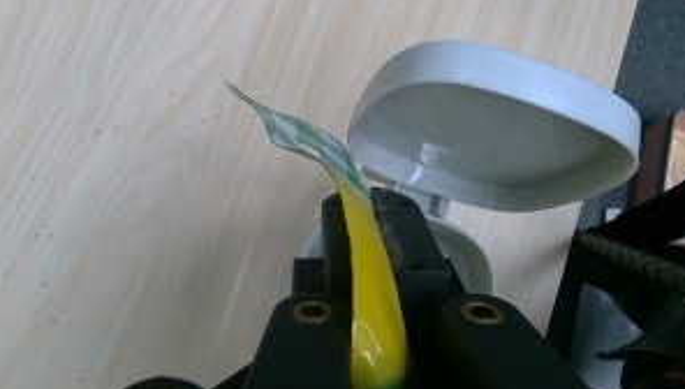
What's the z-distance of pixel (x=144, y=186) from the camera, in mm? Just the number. 269
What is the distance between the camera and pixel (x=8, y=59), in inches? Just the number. 10.5
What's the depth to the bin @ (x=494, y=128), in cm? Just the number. 15.0
